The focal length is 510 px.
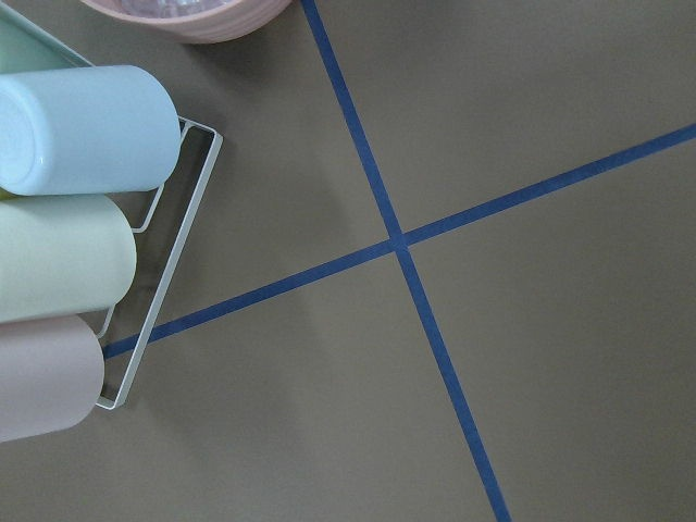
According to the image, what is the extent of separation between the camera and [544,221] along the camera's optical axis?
0.37 metres

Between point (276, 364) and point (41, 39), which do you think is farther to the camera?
point (276, 364)

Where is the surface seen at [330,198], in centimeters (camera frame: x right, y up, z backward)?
(-1.4, 5.0, -38.7)

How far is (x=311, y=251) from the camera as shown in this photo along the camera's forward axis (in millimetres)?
387

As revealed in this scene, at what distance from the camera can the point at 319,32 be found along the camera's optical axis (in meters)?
0.39

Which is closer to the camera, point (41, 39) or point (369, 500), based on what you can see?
point (41, 39)

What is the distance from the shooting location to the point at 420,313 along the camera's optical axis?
37.8 centimetres

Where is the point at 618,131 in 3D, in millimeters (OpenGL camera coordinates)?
(196, 97, -367)

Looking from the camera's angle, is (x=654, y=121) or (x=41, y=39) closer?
(x=41, y=39)

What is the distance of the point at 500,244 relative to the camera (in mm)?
373

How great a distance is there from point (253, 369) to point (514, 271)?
0.21 m

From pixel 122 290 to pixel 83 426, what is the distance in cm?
16.6

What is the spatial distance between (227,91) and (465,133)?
18.7 centimetres

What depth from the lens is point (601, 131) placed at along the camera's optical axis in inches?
14.50

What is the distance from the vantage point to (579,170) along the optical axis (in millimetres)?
369

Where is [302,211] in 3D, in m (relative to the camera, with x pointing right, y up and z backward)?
(-0.035, 0.040, -0.389)

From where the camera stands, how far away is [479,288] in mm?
374

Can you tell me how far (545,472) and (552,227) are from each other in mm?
178

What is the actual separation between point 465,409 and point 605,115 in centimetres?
23.8

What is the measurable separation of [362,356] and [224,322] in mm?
110

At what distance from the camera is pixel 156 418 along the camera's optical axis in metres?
0.40
